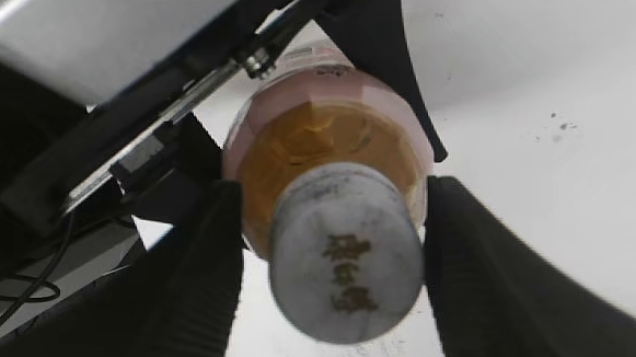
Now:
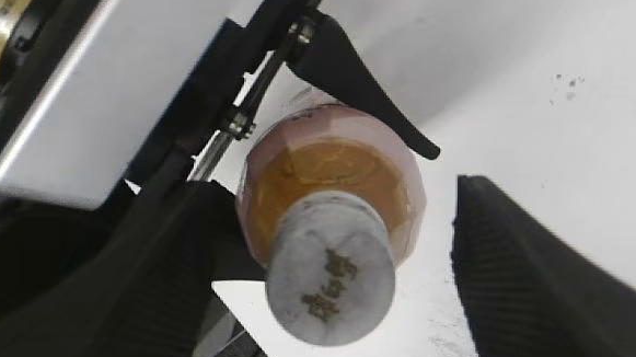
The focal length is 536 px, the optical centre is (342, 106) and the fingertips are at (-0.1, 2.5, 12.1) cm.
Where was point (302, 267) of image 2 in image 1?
[323, 247]
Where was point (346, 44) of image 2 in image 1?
[394, 10]
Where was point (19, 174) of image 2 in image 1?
[16, 31]
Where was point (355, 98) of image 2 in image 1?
[383, 69]
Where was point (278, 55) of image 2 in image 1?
out of view
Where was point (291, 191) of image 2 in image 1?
[303, 151]
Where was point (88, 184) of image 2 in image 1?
[98, 72]
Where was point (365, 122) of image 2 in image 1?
[394, 99]
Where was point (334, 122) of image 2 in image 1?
[366, 89]
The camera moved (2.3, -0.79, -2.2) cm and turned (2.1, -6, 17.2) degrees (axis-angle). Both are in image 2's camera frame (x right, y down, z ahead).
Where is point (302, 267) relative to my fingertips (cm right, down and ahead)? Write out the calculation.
Match in image 1: (323, 247)
Lens distortion: small
With the camera's turn undone = (323, 247) rotated by (-2.1, 6, -17.2) degrees = (425, 260)
Parallax in x = 425 - 302 = 123 px
Pixels from centre = 425 - 342 = 83 px
Depth = (focal length * move right - pixels from centre * move ahead) / parallax = (536 * 2.3 - 83 * (-2.2)) / 123 = (1232.8 - (-182.6)) / 123 = 1415.4 / 123 = 11.5 cm
Right of the camera = (x - centre x) * depth / focal length = (302 - 342) * 11.5 / 536 = -0.9 cm
Down from the camera = (y - centre y) * depth / focal length = (267 - 106) * 11.5 / 536 = 3.5 cm
Offset = (right, down, depth) - fingertips = (-0.9, 3.5, 11.5) - (-0.1, 2.5, 12.1) = (-0.8, 1.0, -0.6) cm
If I closed now, would that point be between the fingertips? yes
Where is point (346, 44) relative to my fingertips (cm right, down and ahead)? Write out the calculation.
Match in image 1: (394, 10)
Lens distortion: small
With the camera's turn undone = (394, 10) rotated by (-2.1, 6, -17.2) degrees = (422, 9)
Parallax in x = 422 - 346 = 76 px
Pixels from centre = 422 - 342 = 80 px
Depth = (focal length * move right - pixels from centre * move ahead) / parallax = (536 * 2.3 - 80 * (-2.2)) / 76 = (1232.8 - (-176)) / 76 = 1408.8 / 76 = 18.5 cm
Right of the camera = (x - centre x) * depth / focal length = (346 - 342) * 18.5 / 536 = 0.1 cm
Down from the camera = (y - centre y) * depth / focal length = (44 - 106) * 18.5 / 536 = -2.1 cm
Offset = (right, down, depth) - fingertips = (0.1, -2.1, 18.5) - (-0.1, 2.5, 12.1) = (0.2, -4.6, 6.4) cm
If I closed now, would that point be between the fingertips? no
